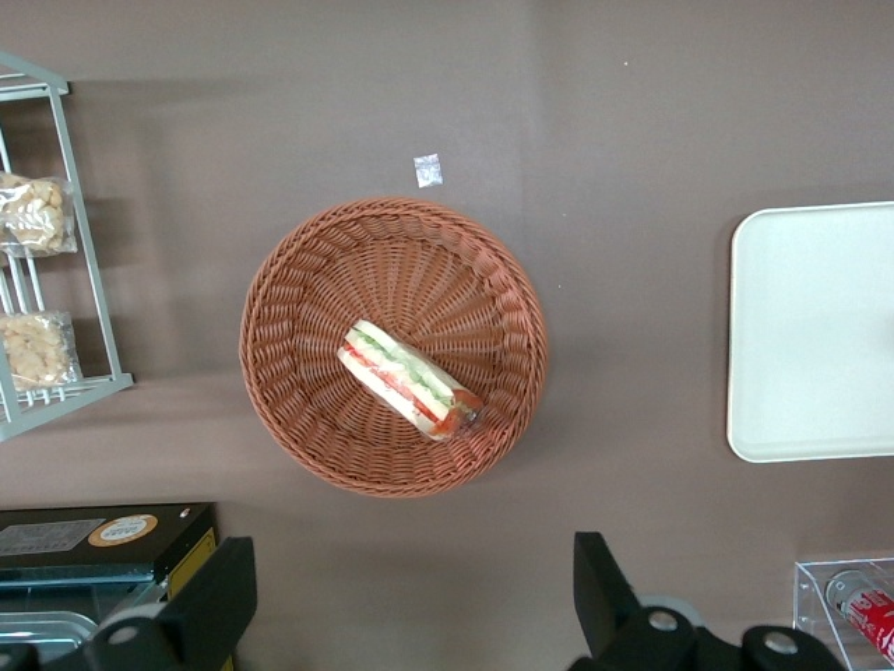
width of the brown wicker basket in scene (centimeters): 28.9
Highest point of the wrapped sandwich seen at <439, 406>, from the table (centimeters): 12.3
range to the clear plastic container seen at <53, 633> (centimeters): 47.3
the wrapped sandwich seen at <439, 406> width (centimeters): 5.4
